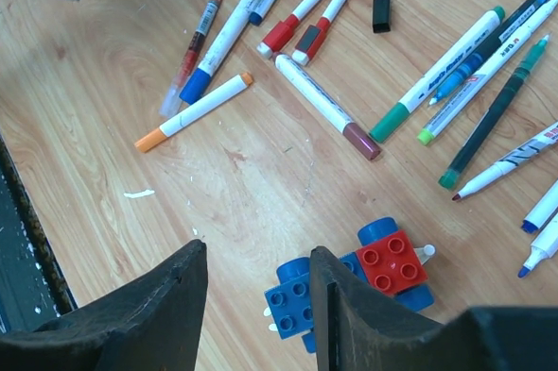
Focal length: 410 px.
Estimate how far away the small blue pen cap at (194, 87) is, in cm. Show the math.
True size ≈ 3.1 cm
Endpoints: (186, 102), (204, 71)
Size in the image = √((204 - 186)² + (102 - 71)²) = 36 px
Distance from the camera = focal length × true size / size in the image = 410 × 3.1 / 36 = 35.3 cm
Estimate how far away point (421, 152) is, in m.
0.287
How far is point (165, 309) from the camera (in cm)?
9.3
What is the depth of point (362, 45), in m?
0.318
